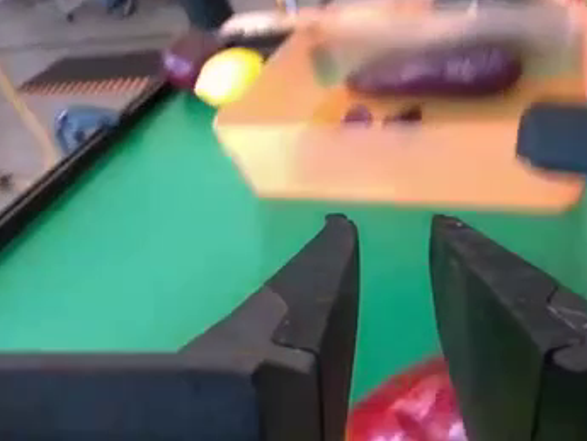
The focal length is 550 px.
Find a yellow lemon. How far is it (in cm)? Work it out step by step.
Location: (232, 67)
Opposite edges: (203, 99), (253, 49)
Size in pixels = √((253 - 203)² + (99 - 49)²) = 71 px
True size ≈ 7.2 cm
Depth = focal length × true size / size in pixels = 550 × 7.2 / 71 = 55.8 cm
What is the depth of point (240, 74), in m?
0.558
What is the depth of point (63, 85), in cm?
337.9
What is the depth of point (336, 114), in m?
0.498
